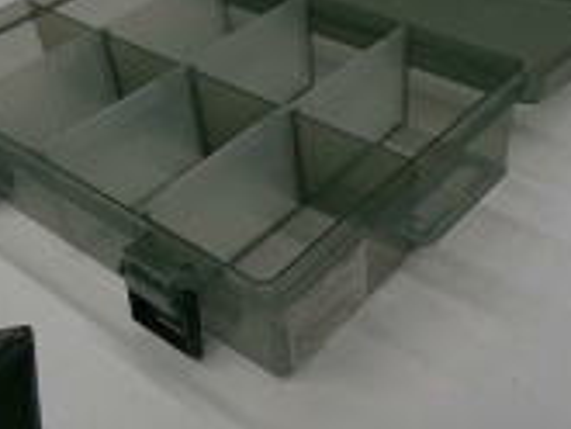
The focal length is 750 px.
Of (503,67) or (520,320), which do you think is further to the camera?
(503,67)

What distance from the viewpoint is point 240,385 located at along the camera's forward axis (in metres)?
0.212

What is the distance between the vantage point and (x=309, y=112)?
0.252 metres

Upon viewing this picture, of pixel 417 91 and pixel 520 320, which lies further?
pixel 417 91

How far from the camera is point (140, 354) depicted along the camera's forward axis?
0.226 metres

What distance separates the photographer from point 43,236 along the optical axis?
27.3cm

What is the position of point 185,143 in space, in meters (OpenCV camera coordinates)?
(-0.036, -0.025, 0.284)

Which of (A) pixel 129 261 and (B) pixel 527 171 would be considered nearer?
(A) pixel 129 261

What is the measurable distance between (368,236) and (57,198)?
104 millimetres

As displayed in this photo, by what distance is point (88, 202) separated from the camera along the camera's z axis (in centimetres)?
22.6

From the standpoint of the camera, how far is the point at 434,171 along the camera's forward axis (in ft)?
0.726

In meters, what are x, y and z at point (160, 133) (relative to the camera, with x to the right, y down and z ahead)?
(-0.043, -0.028, 0.273)

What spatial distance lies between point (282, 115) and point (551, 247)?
9.7cm

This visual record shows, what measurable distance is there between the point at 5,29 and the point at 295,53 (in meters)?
0.119

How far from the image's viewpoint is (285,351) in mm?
203

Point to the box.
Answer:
(223,140)

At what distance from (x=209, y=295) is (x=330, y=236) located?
38mm

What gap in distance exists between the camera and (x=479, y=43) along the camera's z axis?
13.35 inches
